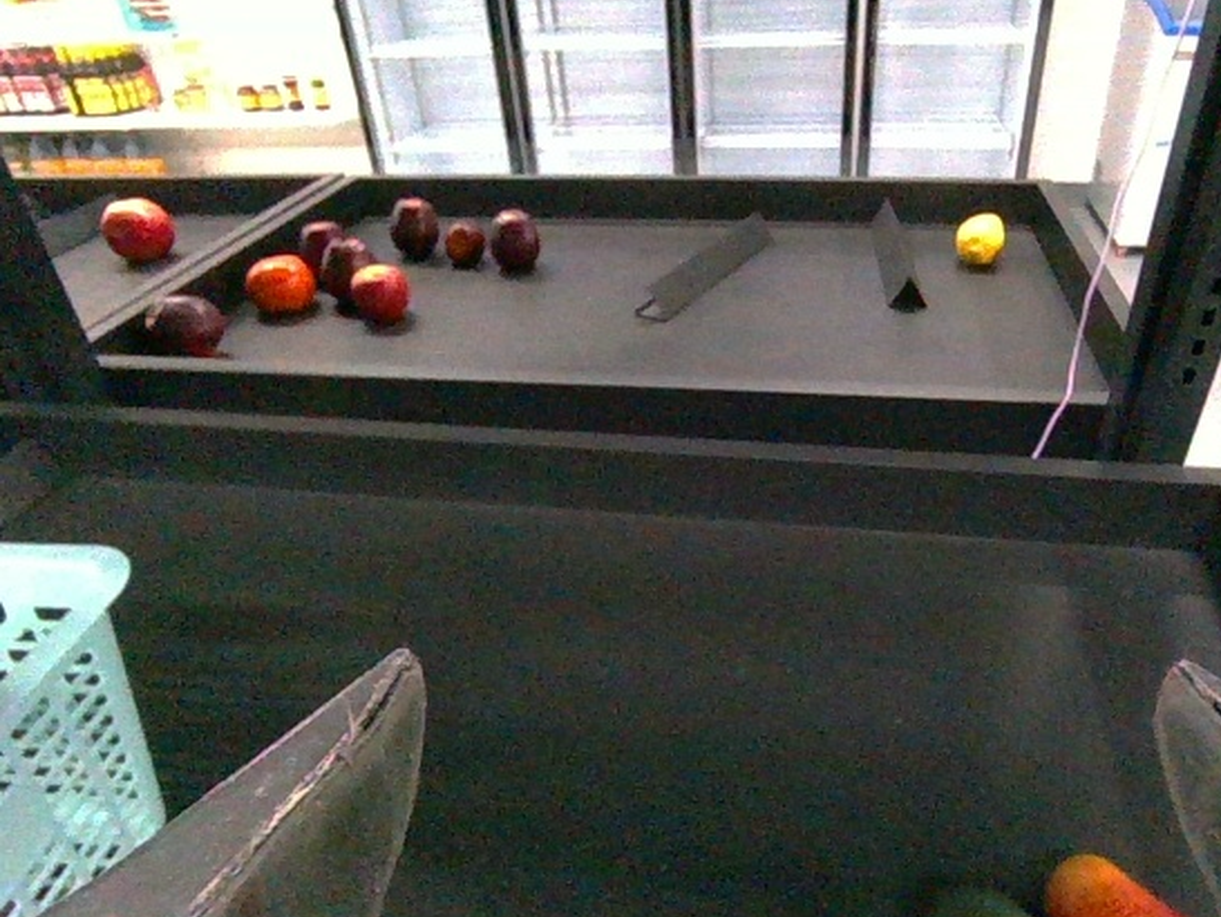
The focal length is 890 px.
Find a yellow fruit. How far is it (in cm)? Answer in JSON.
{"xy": [980, 233], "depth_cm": 128.4}
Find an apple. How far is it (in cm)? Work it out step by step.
Position in the image: (137, 227)
Endpoints: (124, 256), (151, 202)
Span in pixels = √((151 − 124)² + (256 − 202)²) = 60 px
Physical span ≈ 9.7 cm
Distance from the camera = focal length × physical span ÷ span in pixels = 890 × 9.7 ÷ 60 = 143.9 cm
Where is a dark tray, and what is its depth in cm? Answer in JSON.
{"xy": [756, 689], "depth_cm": 63.8}
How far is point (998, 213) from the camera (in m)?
1.460
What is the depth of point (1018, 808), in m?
0.548
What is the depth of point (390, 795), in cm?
8.9
